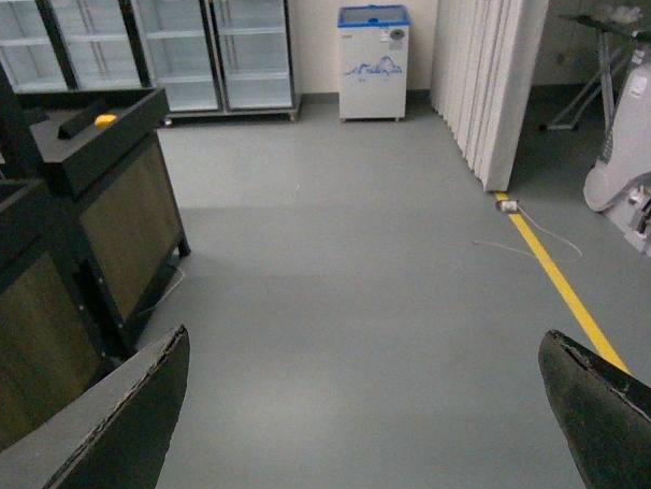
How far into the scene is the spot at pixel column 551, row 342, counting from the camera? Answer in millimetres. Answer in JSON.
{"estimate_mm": 95}
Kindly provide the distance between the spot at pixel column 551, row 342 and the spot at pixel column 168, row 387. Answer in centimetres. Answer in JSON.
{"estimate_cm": 8.4}
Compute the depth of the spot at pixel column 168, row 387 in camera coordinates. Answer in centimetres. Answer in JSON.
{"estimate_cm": 8.7}
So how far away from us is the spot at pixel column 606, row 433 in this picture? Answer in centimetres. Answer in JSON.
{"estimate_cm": 7.8}
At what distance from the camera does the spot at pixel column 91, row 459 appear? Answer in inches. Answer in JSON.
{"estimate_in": 2.6}
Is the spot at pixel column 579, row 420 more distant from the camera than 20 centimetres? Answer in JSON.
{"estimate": false}
